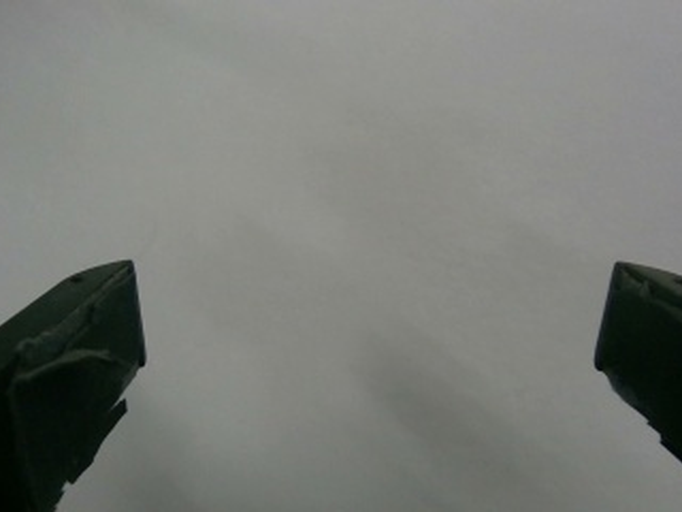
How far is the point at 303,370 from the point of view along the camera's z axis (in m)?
0.158

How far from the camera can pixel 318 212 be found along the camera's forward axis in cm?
18.4

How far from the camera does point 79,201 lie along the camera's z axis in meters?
0.192

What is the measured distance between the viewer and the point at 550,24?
219 mm

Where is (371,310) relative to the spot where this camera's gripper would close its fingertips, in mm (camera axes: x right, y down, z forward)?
(6, 13, 53)

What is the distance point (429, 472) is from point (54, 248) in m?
0.164

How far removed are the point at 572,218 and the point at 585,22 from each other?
10.7 cm

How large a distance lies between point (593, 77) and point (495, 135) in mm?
54

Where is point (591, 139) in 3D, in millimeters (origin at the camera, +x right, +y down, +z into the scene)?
(101, -47, 191)

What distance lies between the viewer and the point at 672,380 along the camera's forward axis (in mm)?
74

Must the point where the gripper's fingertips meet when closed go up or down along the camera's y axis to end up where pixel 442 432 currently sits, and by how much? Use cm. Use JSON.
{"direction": "down", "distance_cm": 4.9}

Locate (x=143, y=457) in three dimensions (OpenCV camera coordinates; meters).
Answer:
(-0.065, 0.066, 0.149)

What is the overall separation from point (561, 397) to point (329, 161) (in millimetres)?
122

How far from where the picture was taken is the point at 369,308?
0.166 meters

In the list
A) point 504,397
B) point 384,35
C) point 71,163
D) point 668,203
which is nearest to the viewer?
point 504,397

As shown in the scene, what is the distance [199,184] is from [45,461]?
5.70 inches

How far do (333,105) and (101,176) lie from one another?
0.106 meters

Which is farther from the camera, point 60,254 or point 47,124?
point 47,124

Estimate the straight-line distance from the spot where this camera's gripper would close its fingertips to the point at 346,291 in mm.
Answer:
57

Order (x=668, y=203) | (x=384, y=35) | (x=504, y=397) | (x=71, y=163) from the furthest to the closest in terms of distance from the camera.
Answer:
1. (x=384, y=35)
2. (x=71, y=163)
3. (x=668, y=203)
4. (x=504, y=397)

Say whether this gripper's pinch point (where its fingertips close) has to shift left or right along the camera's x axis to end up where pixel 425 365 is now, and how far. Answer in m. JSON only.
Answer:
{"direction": "right", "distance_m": 0.024}

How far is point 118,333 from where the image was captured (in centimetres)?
7.9

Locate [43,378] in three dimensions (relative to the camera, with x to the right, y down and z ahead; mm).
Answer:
(-40, 16, 60)

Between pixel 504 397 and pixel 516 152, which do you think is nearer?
pixel 504 397

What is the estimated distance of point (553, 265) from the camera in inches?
6.66

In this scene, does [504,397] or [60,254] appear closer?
[504,397]

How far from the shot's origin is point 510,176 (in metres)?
0.186
